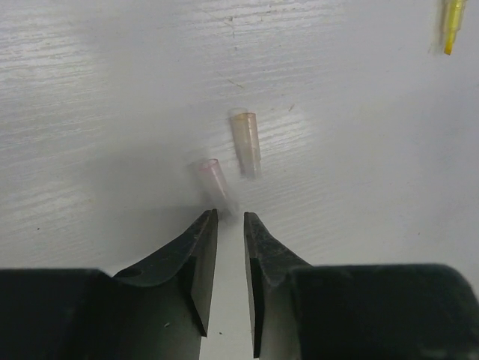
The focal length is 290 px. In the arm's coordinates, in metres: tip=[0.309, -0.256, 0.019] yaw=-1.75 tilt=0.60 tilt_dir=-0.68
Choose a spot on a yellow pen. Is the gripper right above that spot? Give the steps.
Yellow pen: at (454, 28)
Where the gripper would land: (227, 211)
Offset right in the picture ~ 0.121 m
Offset up in the picture ~ 0.088 m
Picture right, in the arm's axes = (cos(yaw), sin(yaw)) = (cos(-1.75), sin(-1.75)) = (-0.178, -0.984)
Picture up, in the arm's axes = (-sin(yaw), cos(yaw)) = (0.984, -0.178)
Move = offset right * picture right + offset up * picture up = 0.121 * (-0.178, -0.984) + 0.088 * (0.984, -0.178) = (0.065, -0.135) m
Target = tip + move = (0.309, -0.256) + (0.065, -0.135) = (0.374, -0.391) m
Length of the move = sqrt(0.065**2 + (-0.135)**2) = 0.150 m
Lined up (within 0.02 m)? 0.150 >= 0.02, so no
